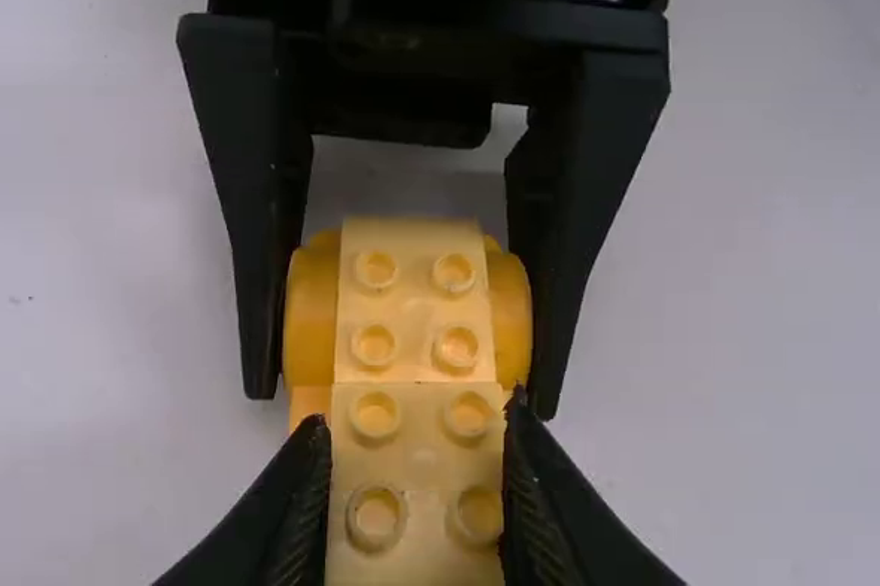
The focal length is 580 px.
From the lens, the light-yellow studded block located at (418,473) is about 94 millimeters away.
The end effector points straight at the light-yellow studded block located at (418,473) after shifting 0 millimeters left and 4 millimeters down.
